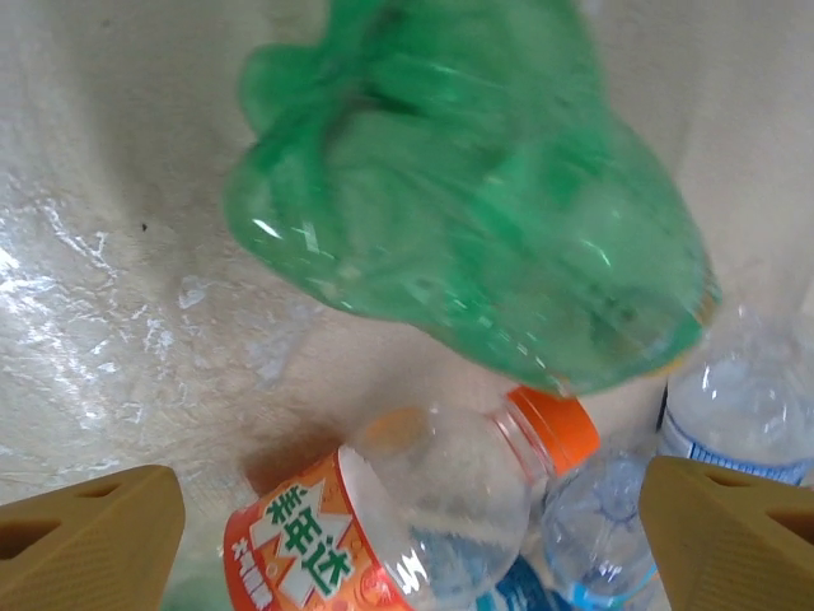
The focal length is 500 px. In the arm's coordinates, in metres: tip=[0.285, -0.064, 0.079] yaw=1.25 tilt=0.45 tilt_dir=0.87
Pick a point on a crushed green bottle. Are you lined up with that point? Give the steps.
Crushed green bottle: at (471, 217)
Going straight down, the gripper lands at: (316, 305)
Gap right in the picture ≈ 0.012 m
Gap up in the picture ≈ 0.050 m
Picture right, in the arm's axes = (cos(yaw), sin(yaw)) = (cos(1.25), sin(1.25)) = (0.315, 0.949)
Picture up, in the arm's axes = (-sin(yaw), cos(yaw)) = (-0.949, 0.315)
Move = gap right * picture right + gap up * picture up = 0.012 * (0.315, 0.949) + 0.050 * (-0.949, 0.315) = (-0.044, 0.027) m
New position = tip + move = (0.285, -0.064) + (-0.044, 0.027) = (0.241, -0.037) m
Length of the move = sqrt((-0.044)^2 + 0.027^2) = 0.052 m
Lined up (within 0.02 m)? 0.052 >= 0.02, so no
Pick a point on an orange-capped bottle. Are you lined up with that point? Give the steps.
Orange-capped bottle: at (426, 503)
Going straight down, the gripper lands at: (316, 305)
Gap right in the picture ≈ 0.018 m
Gap up in the picture ≈ -0.053 m
Picture right, in the arm's axes = (cos(yaw), sin(yaw)) = (cos(1.25), sin(1.25)) = (0.315, 0.949)
Picture up, in the arm's axes = (-sin(yaw), cos(yaw)) = (-0.949, 0.315)
Move = gap right * picture right + gap up * picture up = 0.018 * (0.315, 0.949) + (-0.053) * (-0.949, 0.315) = (0.056, 0.000) m
New position = tip + move = (0.285, -0.064) + (0.056, 0.000) = (0.341, -0.064) m
Length of the move = sqrt(0.056^2 + 0.000^2) = 0.056 m
Lined up (within 0.02 m)? 0.056 >= 0.02, so no
